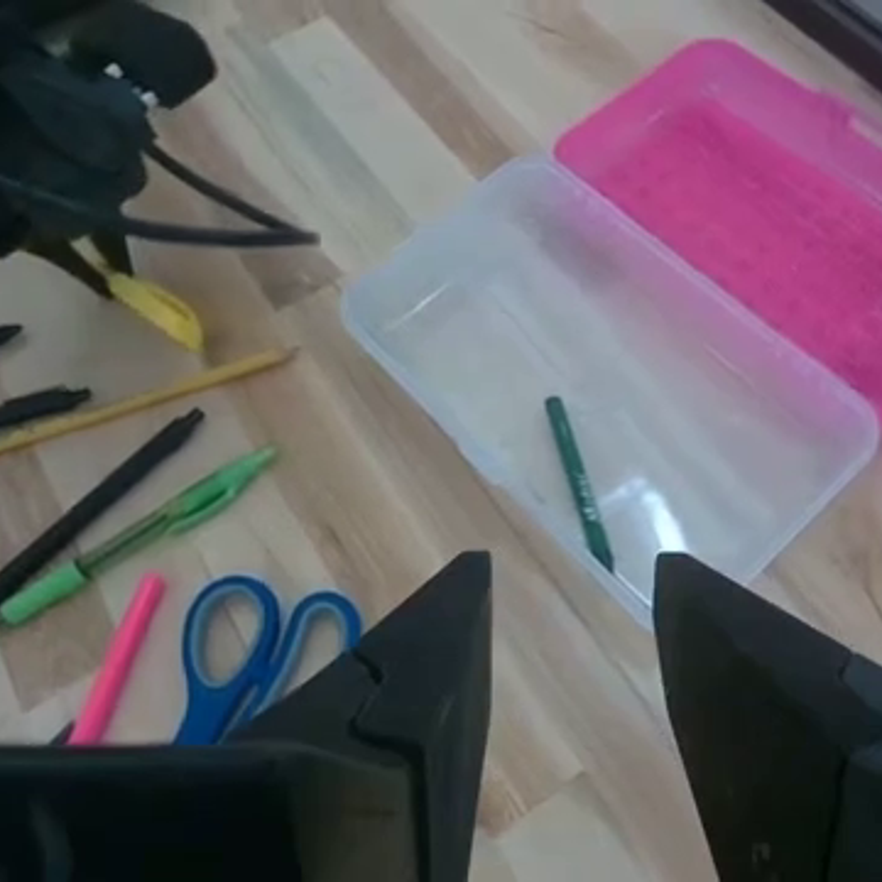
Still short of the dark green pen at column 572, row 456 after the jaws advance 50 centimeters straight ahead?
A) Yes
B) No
B
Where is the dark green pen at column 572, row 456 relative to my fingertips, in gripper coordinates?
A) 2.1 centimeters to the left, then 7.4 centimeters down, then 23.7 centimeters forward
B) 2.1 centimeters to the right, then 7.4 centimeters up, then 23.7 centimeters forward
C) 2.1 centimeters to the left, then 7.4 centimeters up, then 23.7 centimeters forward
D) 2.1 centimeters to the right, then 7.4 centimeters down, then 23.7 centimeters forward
D
